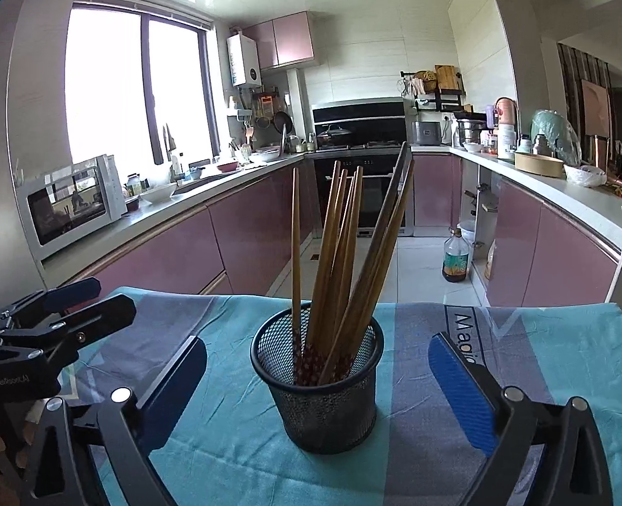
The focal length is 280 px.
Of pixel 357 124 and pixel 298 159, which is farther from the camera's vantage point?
pixel 357 124

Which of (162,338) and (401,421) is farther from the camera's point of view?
(162,338)

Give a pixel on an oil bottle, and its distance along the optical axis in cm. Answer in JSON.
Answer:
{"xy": [455, 257], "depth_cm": 147.2}

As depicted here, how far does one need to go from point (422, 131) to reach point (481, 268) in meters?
1.183

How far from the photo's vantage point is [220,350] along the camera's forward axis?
29.3 cm

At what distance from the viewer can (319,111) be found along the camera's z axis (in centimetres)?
236.8

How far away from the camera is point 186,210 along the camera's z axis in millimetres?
944

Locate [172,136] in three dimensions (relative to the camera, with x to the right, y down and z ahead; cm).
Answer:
(-73.0, -62.0, 122.1)

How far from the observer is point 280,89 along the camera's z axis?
2420 millimetres

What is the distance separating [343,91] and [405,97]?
58.6cm

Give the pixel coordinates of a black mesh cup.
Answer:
(323,404)

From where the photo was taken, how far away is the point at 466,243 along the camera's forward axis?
146.5 centimetres

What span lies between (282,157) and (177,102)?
984mm

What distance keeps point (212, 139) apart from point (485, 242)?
7.199ft

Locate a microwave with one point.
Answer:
(74, 208)

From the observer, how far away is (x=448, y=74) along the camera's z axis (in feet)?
6.201

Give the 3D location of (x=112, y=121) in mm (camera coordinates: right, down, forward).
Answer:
(-1127, -756, 1113)

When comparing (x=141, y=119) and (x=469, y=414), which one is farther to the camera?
(x=141, y=119)

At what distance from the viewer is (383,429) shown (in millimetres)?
182

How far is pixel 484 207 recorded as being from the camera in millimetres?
1310
